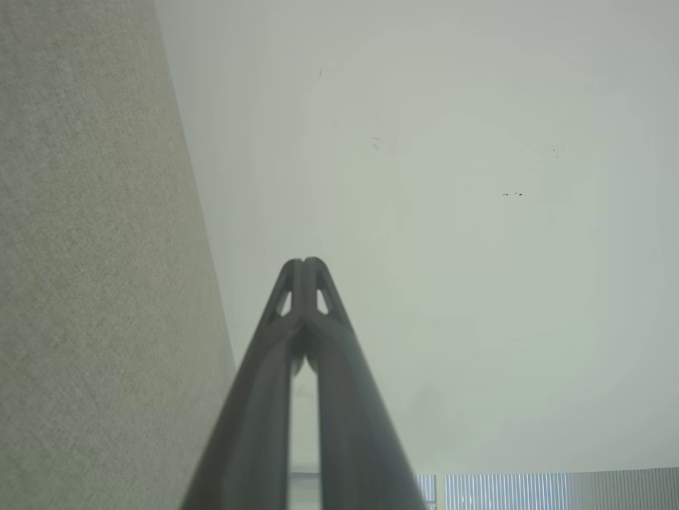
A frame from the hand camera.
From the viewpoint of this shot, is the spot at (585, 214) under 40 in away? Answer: yes
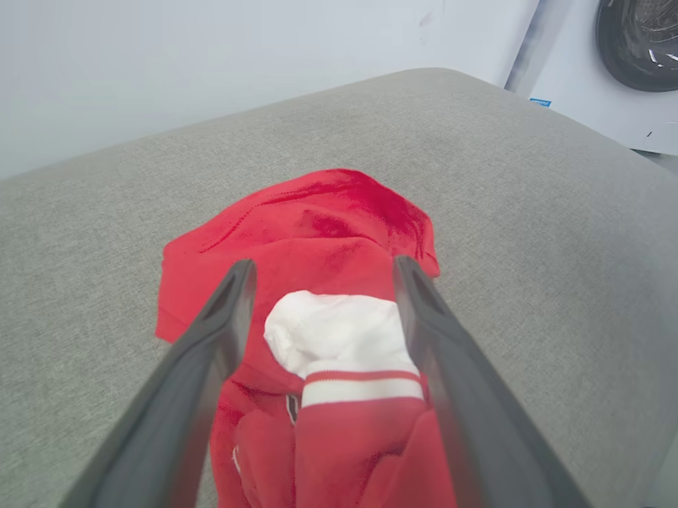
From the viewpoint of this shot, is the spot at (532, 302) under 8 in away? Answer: no
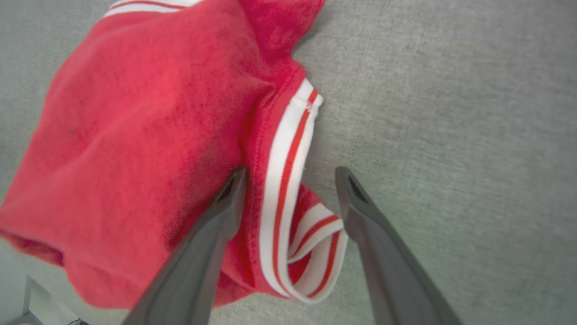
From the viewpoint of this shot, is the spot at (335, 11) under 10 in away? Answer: yes
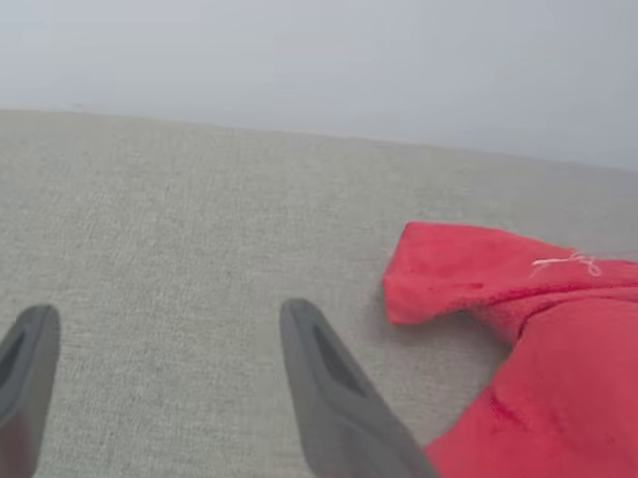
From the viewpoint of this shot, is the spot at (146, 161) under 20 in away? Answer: yes
